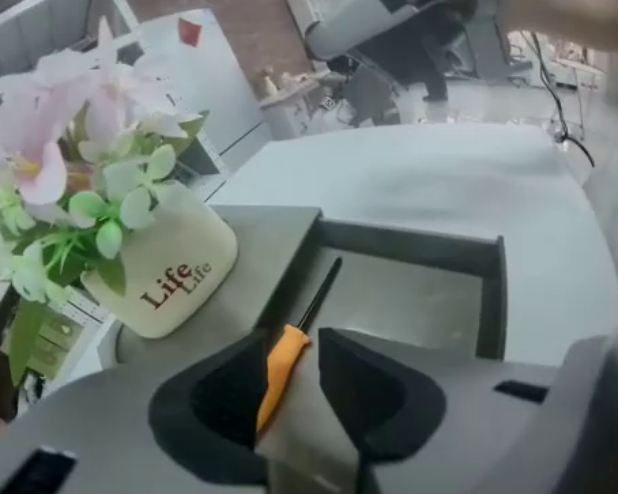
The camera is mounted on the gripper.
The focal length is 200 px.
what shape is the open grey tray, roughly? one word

Rectangular

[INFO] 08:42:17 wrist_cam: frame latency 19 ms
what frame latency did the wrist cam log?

19 ms

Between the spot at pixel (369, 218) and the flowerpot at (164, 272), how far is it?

Somewhere around 0.199 m.

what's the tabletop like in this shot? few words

A plain white tabletop

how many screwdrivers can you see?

There is one screwdriver.

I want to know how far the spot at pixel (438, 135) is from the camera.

0.278 m from the camera.

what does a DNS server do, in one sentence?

It translates domain names into IP addresses so computers can find each other on a network.

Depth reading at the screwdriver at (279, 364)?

Maybe 0.133 m.

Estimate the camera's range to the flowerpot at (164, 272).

0.115 m, roughly.

